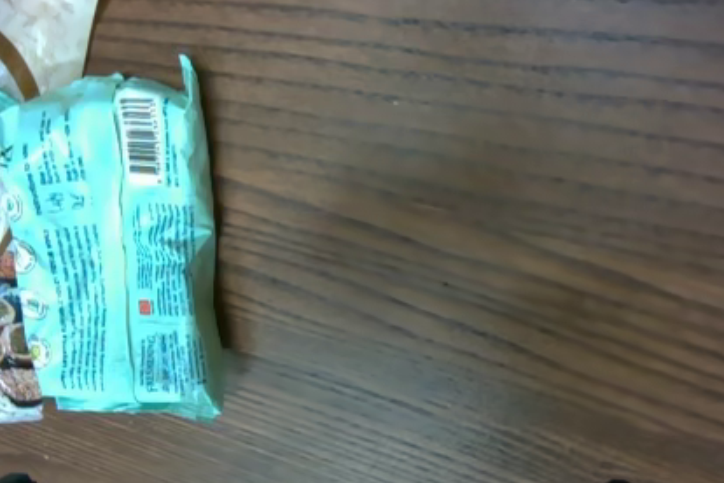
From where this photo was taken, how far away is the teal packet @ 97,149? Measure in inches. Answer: about 7.2 in
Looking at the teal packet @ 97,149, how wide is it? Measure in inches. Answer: about 2.7 in
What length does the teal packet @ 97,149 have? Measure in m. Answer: about 0.116 m
